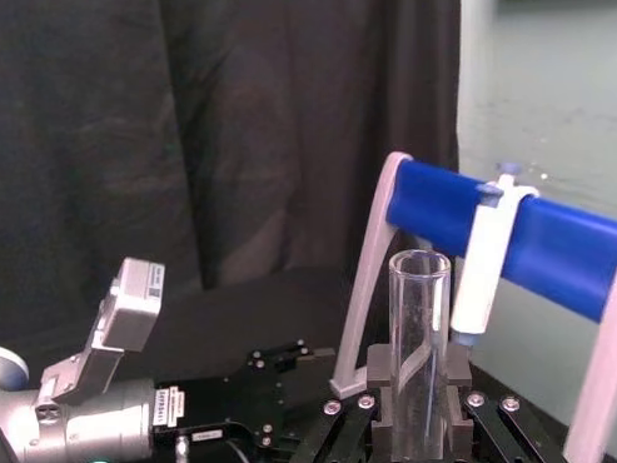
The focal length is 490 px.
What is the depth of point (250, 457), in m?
0.395
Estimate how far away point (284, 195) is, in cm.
85.2
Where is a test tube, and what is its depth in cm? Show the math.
Pixel: (411, 377)
Edges: (392, 355), (446, 355)
Span in pixels = 446 - 392 = 54 px
Physical span ≈ 1.5 cm
Depth = focal length × physical span / span in pixels = 490 × 1.5 / 54 = 13.6 cm
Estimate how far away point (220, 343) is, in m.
0.670
